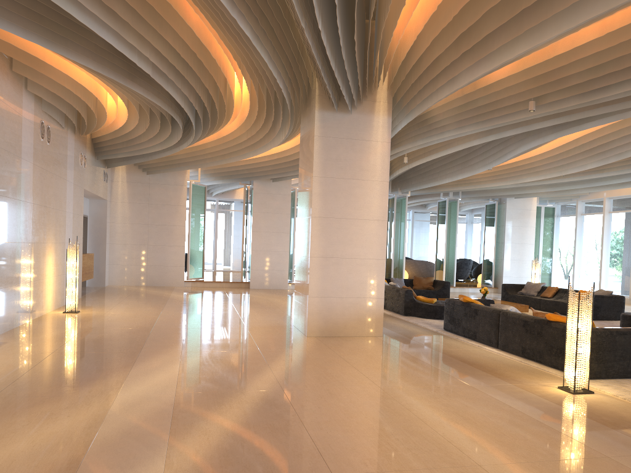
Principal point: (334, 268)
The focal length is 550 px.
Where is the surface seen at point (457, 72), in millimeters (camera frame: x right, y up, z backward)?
(1508, 2390, -6694)

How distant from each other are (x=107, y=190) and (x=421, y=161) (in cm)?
948

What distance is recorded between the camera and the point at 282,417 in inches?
175

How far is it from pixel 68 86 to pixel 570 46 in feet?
24.8

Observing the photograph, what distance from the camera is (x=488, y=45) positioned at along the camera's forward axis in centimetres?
598

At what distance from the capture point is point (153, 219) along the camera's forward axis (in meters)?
17.3

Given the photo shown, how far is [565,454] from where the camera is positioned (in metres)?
3.84

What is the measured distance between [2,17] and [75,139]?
22.6 ft

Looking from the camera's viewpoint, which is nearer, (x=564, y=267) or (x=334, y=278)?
(x=334, y=278)

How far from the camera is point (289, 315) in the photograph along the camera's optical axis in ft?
36.6

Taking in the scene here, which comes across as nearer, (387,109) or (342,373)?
(342,373)

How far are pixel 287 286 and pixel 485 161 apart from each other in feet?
25.8

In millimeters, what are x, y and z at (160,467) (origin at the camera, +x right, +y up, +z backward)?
(-1066, -1224, -3348)

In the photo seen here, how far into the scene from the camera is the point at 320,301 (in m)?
8.57

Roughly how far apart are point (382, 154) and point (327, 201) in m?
1.19

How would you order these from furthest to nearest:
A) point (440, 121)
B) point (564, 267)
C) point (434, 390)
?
point (564, 267) > point (440, 121) > point (434, 390)

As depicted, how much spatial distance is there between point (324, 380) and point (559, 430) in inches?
92.5

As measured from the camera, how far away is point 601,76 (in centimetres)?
697

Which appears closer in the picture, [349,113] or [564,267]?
[349,113]

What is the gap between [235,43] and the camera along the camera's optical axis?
6.41m

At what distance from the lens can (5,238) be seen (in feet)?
25.6

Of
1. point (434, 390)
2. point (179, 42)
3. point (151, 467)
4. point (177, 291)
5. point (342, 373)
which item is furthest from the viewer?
point (177, 291)

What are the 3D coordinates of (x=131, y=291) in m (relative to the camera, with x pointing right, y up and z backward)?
(-5.71, -0.65, -15.37)
